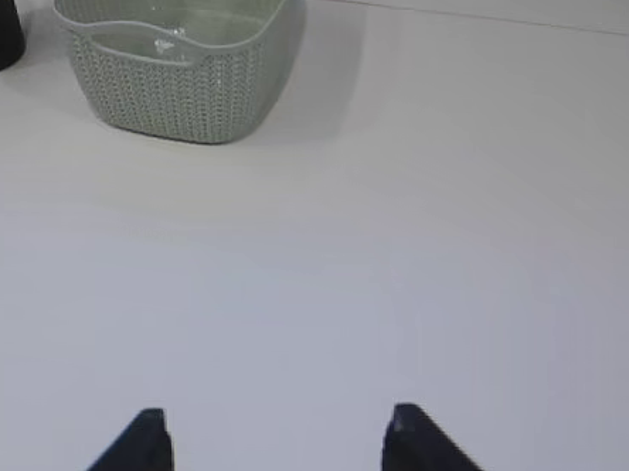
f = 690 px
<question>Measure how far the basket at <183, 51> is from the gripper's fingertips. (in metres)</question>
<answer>0.38</answer>
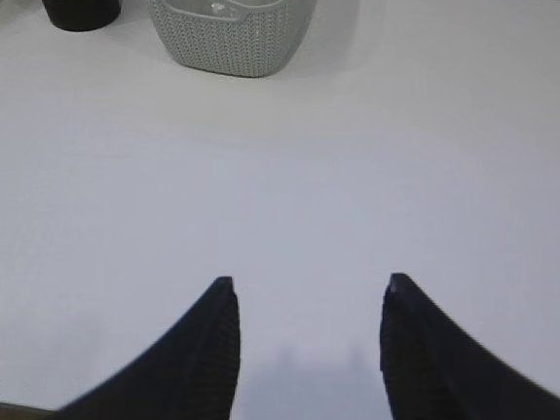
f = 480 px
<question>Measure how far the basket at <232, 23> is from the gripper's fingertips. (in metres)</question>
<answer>0.37</answer>
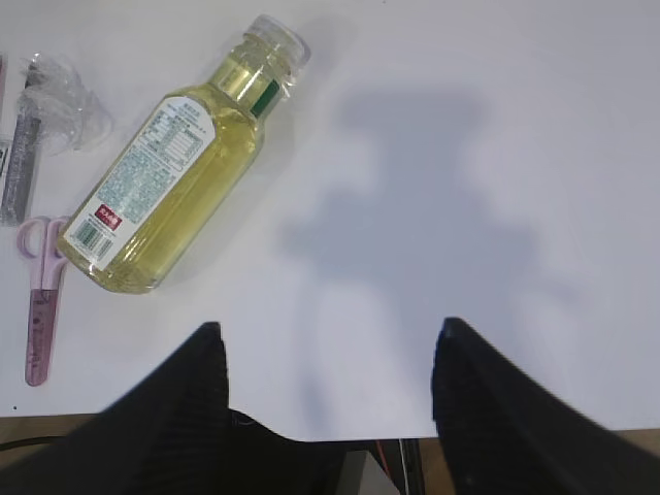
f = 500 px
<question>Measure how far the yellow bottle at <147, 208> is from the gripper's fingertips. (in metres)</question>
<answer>0.23</answer>
